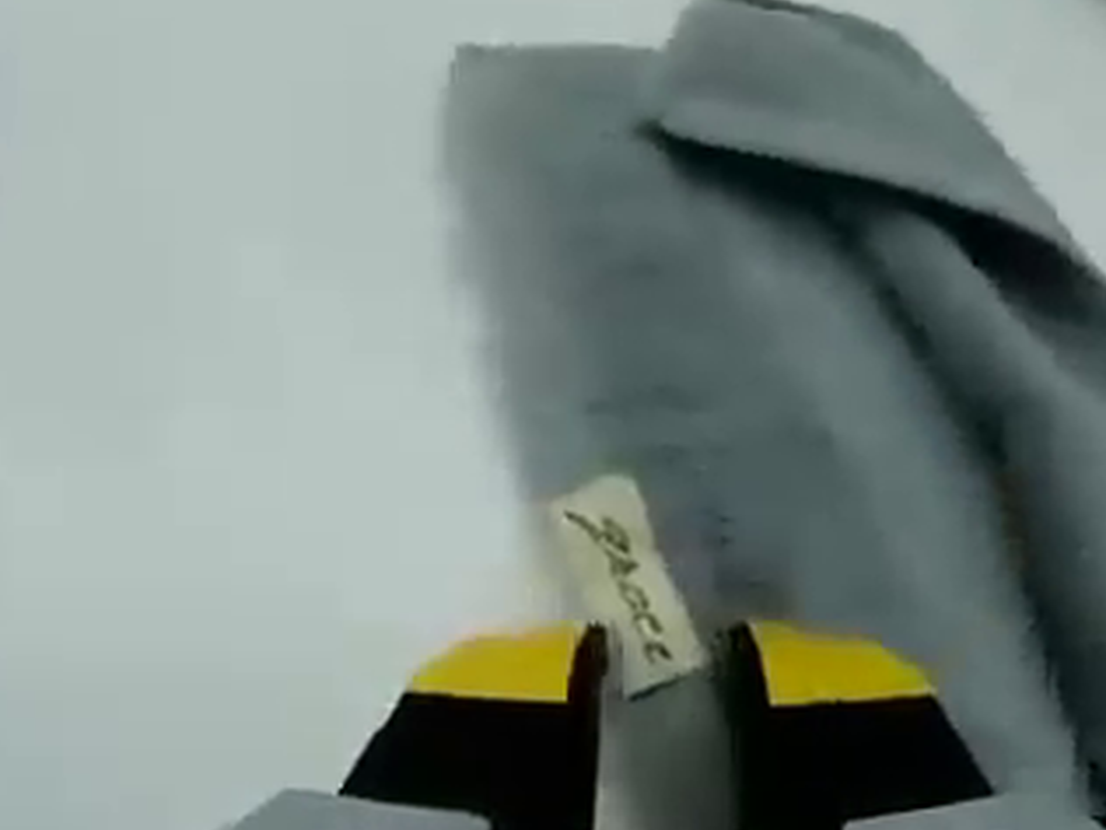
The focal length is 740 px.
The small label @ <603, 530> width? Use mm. about 15 millimetres
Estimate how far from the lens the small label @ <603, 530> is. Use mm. about 130 millimetres
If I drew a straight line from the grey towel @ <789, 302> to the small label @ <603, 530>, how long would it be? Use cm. about 6.5 centimetres
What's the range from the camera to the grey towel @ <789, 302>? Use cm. about 16.2 centimetres
